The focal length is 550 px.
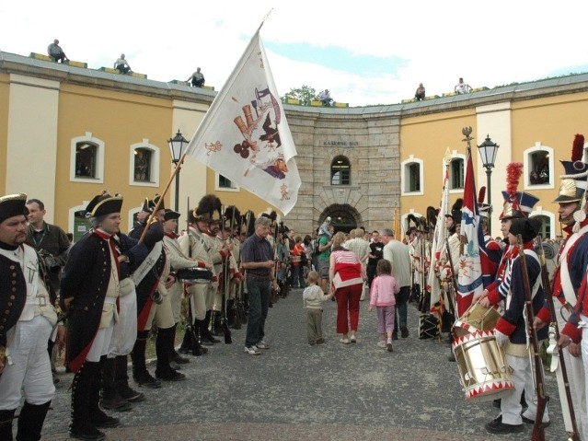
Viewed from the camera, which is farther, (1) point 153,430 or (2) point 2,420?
(1) point 153,430

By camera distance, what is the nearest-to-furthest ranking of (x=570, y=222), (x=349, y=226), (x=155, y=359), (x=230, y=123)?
(x=570, y=222), (x=230, y=123), (x=155, y=359), (x=349, y=226)

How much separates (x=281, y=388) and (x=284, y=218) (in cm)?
2023

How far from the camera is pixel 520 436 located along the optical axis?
4.83 metres

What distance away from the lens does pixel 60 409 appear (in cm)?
559

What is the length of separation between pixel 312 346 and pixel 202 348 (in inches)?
70.2

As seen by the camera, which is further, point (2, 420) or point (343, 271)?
point (343, 271)

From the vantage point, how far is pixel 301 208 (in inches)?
1058

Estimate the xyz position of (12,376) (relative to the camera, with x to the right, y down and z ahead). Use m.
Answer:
(-1.92, 1.06, 3.71)

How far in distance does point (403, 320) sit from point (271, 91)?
502 centimetres

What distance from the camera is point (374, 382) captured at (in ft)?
21.9

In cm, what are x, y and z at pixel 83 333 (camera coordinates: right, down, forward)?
(-182, 98, 470)

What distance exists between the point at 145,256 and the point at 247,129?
2.01m

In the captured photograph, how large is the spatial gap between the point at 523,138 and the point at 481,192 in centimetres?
1612

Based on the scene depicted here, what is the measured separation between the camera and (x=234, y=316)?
36.0ft

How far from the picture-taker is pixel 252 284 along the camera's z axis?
325 inches

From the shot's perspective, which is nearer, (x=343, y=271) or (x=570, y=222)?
(x=570, y=222)

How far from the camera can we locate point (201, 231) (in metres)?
8.46

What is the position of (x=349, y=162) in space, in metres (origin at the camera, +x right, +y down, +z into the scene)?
(2.81, -2.95, 27.70)

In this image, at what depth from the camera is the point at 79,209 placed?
21.7 m

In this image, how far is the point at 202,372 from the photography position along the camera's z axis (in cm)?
710

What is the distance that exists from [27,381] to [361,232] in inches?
411

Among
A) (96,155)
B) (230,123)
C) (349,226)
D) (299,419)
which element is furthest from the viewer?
(349,226)
